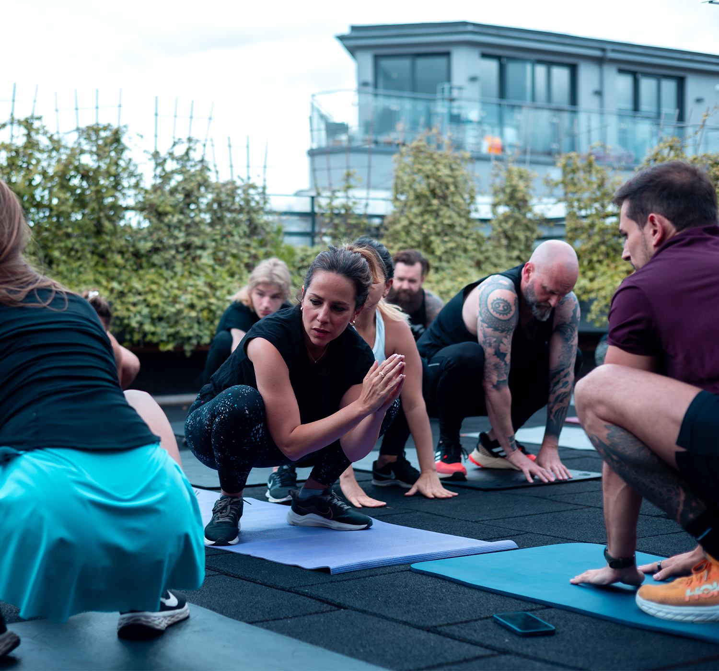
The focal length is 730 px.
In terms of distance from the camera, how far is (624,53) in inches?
638

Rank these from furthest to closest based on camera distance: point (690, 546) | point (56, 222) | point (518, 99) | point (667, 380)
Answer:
point (518, 99), point (56, 222), point (690, 546), point (667, 380)

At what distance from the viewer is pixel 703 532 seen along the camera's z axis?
1.57 metres

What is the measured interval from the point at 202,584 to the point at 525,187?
744 centimetres

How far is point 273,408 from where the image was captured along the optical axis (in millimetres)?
2240

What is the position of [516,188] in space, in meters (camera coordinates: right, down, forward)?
(1.82, -1.70, 8.50)

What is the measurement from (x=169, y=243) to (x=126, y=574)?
5664 millimetres

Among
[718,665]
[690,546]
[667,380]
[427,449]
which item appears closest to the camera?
[718,665]

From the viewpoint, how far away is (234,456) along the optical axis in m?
2.33

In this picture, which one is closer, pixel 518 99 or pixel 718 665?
pixel 718 665

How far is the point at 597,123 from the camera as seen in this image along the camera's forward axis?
1219 centimetres

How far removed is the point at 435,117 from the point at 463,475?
901 cm

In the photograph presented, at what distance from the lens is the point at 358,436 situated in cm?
240

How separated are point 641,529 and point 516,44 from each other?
14.9 meters

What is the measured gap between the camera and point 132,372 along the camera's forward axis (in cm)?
372

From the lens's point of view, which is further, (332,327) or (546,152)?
(546,152)

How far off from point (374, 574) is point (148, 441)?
84 cm

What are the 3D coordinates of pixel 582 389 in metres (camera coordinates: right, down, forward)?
(0.53, 0.13, 1.74)

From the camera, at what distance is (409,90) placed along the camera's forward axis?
1556cm

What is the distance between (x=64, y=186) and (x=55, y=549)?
569 cm

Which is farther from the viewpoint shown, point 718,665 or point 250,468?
point 250,468

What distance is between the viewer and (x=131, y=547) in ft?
4.49

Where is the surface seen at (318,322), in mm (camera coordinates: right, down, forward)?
(-124, -39, 2246)
